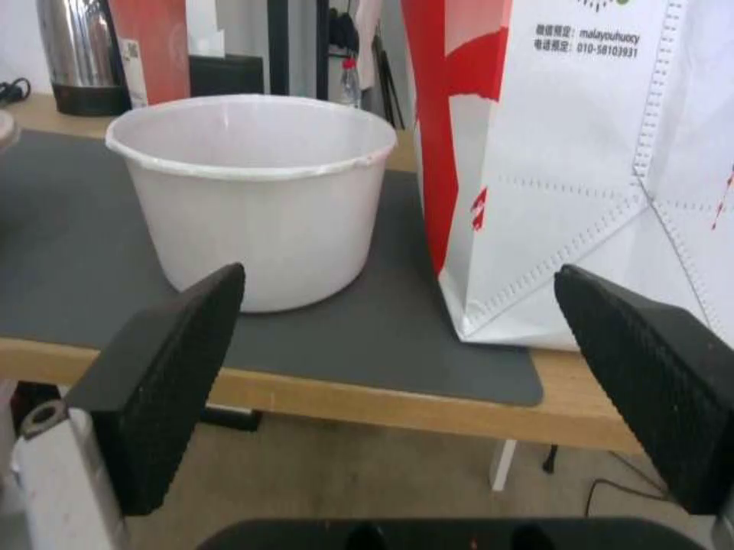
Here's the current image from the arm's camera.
[request] How far apart, point to point, are the deep white bowl near (253,190) and the takeout bag near (581,169)?
A. 2.4 centimeters
B. 5.2 centimeters
C. 23.9 centimeters
D. 11.2 centimeters
[reply] C
[request] width of the deep white bowl near (253,190)?
A. 19.8 centimeters
B. 34.3 centimeters
[reply] A
